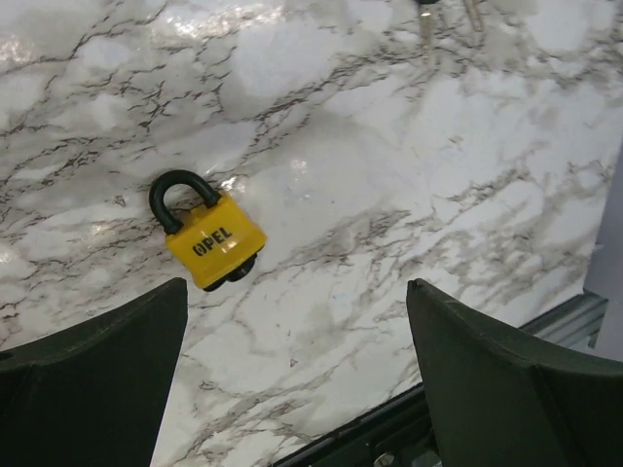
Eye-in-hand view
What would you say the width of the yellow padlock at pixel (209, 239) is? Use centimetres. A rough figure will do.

About 4 cm.

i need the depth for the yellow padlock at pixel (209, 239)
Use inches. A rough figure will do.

About 8 in.

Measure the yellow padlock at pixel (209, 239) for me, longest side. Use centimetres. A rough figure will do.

About 7 cm.

